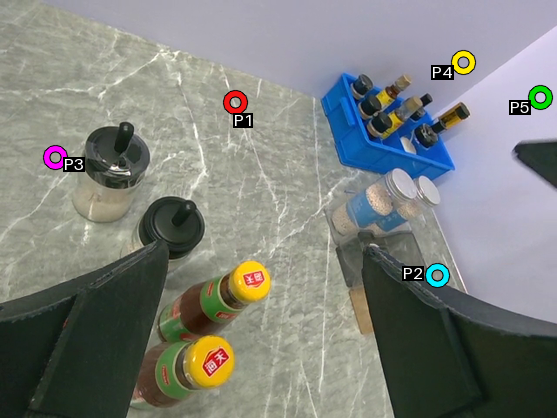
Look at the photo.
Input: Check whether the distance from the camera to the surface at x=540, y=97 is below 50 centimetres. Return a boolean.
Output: false
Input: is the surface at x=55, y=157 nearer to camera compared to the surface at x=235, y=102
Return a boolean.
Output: true
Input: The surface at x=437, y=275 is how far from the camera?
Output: about 76.1 centimetres
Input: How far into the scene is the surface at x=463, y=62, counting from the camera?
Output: about 80.7 centimetres
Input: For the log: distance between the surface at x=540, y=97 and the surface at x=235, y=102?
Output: about 68.9 centimetres
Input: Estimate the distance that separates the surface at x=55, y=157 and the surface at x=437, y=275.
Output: about 75.1 centimetres
